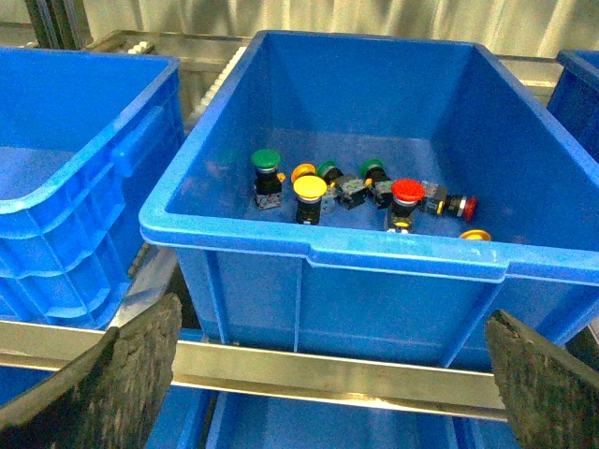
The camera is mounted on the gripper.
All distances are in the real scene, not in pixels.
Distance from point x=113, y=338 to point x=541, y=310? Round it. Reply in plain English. Going straight from point x=541, y=310 to point x=113, y=338 covers 30 centimeters.
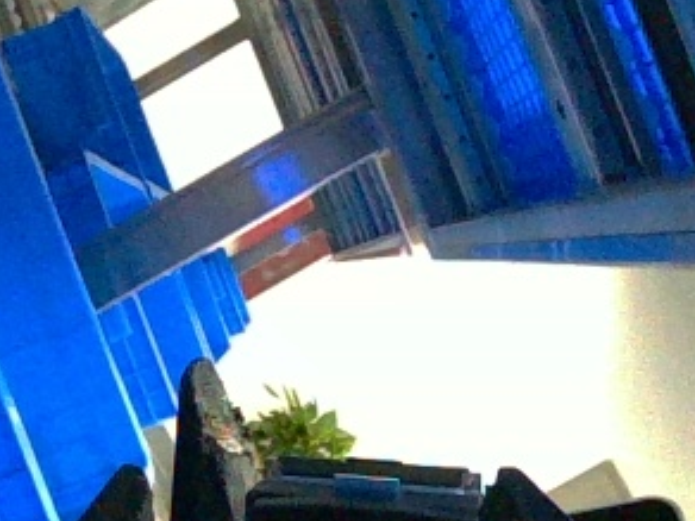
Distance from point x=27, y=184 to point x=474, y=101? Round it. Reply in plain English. Going straight from point x=474, y=101 to point x=27, y=184 covers 38 centimeters.
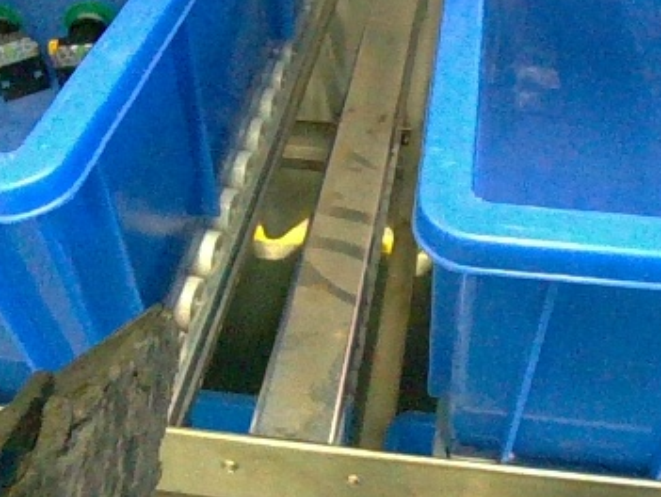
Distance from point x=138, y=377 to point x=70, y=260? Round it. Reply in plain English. Going straight from point x=70, y=260 to point x=138, y=377 covers 21 centimeters.
